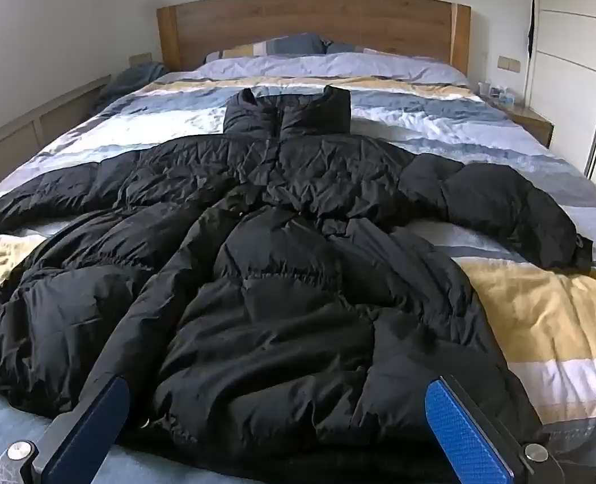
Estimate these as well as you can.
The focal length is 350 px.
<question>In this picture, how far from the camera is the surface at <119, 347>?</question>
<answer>24.1 centimeters</answer>
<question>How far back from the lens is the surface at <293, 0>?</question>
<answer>164.5 centimeters</answer>
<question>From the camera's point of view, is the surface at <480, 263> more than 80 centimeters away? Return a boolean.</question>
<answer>False</answer>
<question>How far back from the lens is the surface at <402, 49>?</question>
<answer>176.5 centimeters</answer>
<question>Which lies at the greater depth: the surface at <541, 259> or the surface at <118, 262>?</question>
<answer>The surface at <541, 259></answer>
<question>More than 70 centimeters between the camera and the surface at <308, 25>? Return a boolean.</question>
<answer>True</answer>
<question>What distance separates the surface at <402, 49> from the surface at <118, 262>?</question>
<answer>200.5 centimeters</answer>
